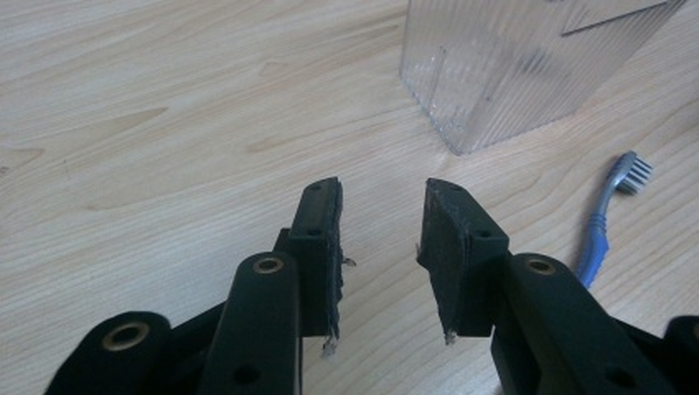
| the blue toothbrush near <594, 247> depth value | 18.4cm |
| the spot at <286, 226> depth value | 19.2cm |
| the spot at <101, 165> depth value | 20.5cm |
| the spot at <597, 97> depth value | 24.7cm |
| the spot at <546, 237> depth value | 19.7cm |
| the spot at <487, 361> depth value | 16.6cm |
